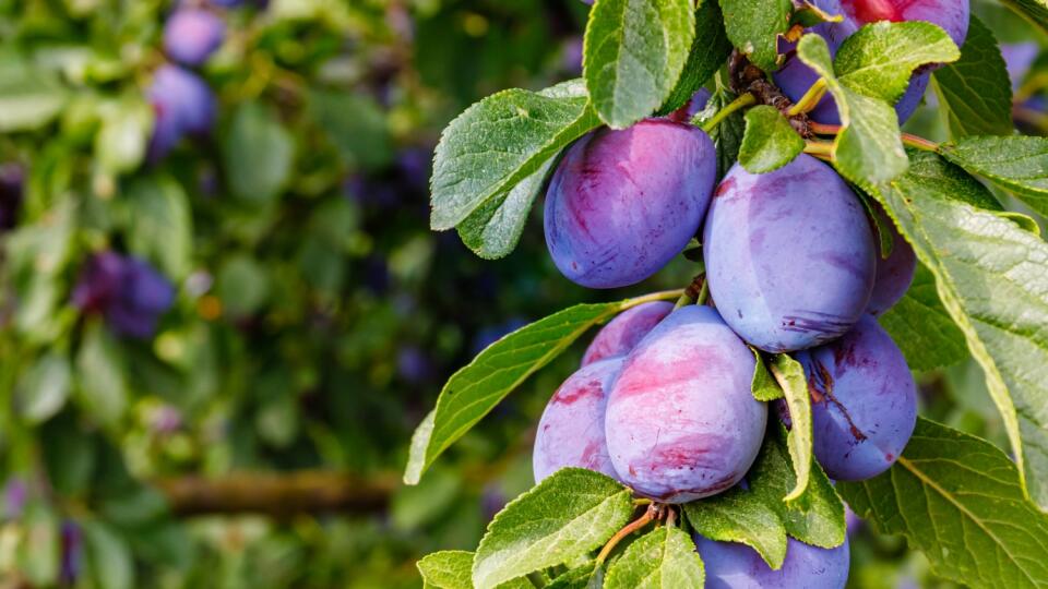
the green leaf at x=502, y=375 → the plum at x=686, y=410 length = 0.070 m
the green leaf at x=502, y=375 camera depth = 0.437 m
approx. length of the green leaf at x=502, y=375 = 0.086 m
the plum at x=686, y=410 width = 0.036 m
